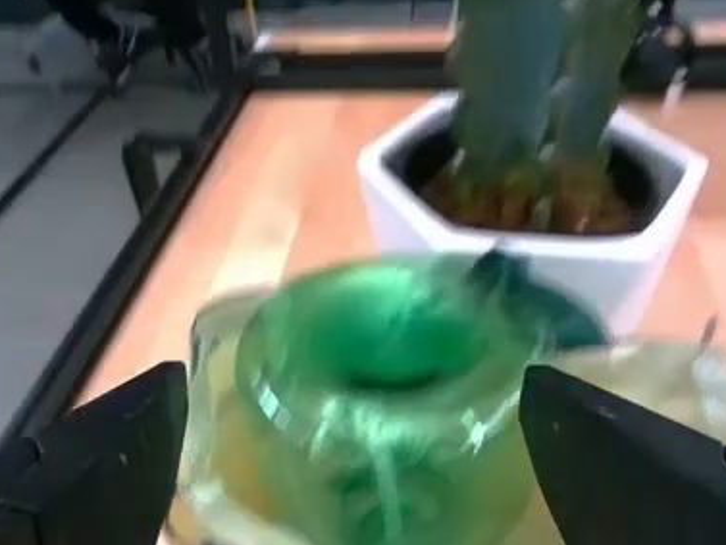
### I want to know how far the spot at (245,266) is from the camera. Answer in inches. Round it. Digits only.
18

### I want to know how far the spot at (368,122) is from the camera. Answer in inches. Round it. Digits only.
24

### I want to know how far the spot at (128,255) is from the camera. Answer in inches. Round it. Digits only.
17

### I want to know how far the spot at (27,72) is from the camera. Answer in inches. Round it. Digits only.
113

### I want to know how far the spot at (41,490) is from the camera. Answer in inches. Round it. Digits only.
2

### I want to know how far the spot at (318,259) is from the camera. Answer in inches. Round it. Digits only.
18

